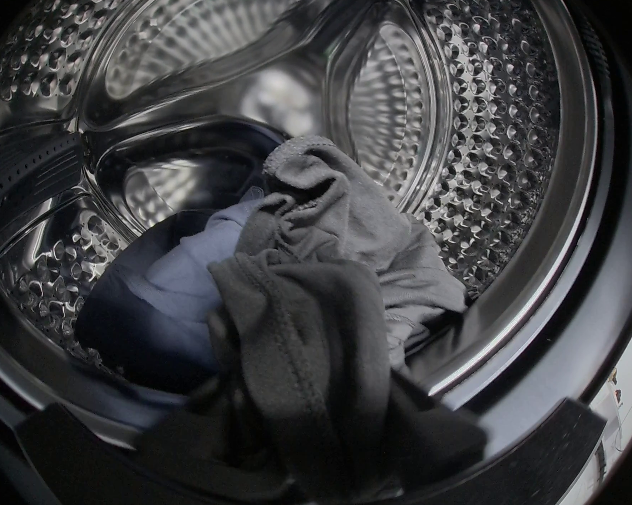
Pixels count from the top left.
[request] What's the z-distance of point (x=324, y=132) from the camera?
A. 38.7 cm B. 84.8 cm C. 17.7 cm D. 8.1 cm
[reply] C
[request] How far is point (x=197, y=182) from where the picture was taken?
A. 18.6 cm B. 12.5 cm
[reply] A
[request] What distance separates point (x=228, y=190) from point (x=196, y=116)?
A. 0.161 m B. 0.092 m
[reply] B
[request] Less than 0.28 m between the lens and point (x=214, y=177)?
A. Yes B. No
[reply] A
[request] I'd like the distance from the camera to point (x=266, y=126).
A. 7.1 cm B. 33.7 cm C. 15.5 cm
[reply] C
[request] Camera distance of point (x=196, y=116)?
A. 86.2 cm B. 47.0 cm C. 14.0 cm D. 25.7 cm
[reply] C
